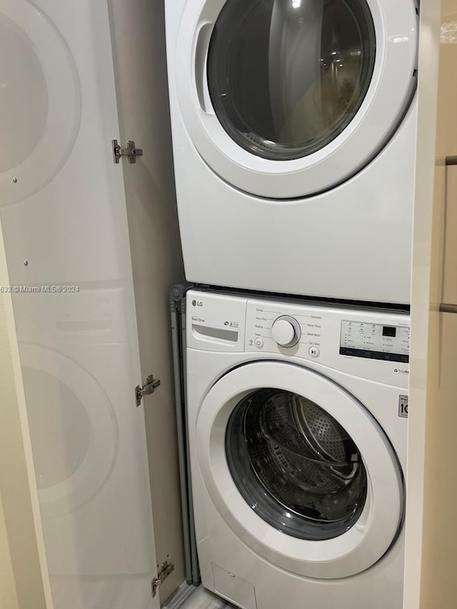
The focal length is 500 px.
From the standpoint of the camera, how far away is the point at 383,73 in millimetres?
854

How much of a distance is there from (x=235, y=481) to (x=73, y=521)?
1.36 feet

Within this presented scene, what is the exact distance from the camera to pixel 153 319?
1.29 meters

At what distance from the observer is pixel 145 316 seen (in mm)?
1257

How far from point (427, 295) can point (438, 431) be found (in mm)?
216

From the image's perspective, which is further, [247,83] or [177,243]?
[177,243]

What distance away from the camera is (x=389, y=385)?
98 centimetres

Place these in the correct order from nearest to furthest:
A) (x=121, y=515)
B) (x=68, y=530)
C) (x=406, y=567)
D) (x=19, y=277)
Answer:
(x=406, y=567) → (x=19, y=277) → (x=68, y=530) → (x=121, y=515)

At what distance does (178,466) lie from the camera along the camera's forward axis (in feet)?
4.82

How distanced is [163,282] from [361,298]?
545 millimetres

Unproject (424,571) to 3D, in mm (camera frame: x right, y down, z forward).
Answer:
(268, 363, 688)

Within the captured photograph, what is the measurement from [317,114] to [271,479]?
2.96 feet

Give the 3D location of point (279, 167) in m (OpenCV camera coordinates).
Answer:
(0.11, -0.28, 1.01)

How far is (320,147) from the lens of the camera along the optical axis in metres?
0.98

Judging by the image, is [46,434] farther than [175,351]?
No

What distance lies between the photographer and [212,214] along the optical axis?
1132 mm

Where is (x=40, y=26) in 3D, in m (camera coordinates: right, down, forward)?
(-0.34, -0.51, 0.89)

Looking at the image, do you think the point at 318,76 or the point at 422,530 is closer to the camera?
the point at 422,530

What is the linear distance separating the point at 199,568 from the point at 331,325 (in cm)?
93

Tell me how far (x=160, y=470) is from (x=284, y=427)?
0.37 meters

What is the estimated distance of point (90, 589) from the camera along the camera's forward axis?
44.4 inches

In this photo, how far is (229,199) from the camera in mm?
1096

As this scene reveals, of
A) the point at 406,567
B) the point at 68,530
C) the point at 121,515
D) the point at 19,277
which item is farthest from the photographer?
the point at 121,515
